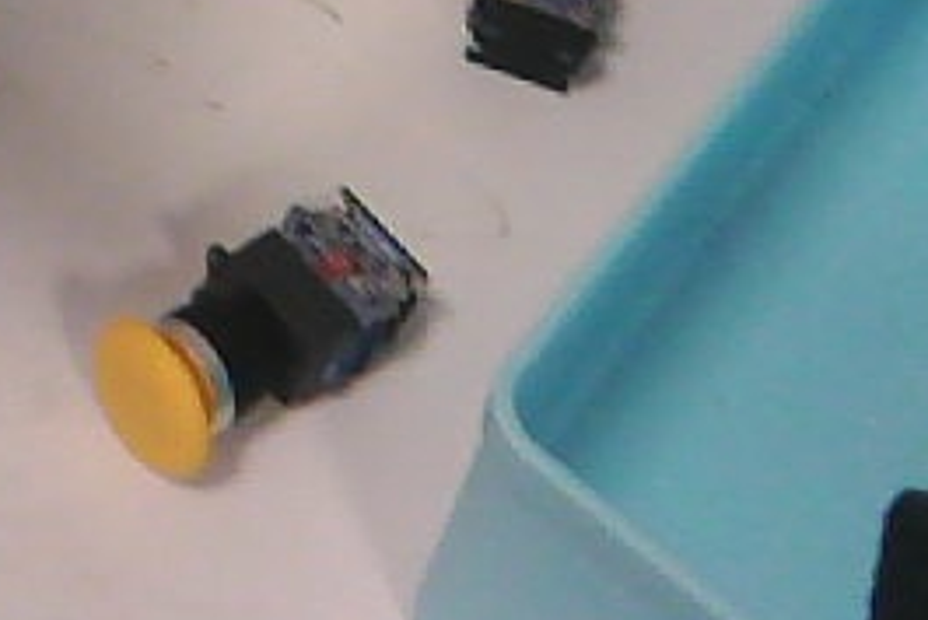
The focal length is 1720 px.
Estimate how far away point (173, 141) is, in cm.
46.4
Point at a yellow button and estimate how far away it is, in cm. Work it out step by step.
Location: (155, 394)
Edge pixels: (98, 340), (207, 449)
Span in pixels = √((207 − 98)² + (449 − 340)²) = 154 px
Physical span ≈ 3.6 cm
Distance from the camera = focal length × physical span ÷ span in pixels = 1720 × 3.6 ÷ 154 = 40.2 cm
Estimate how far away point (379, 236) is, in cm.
42.8
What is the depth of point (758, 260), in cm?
48.4
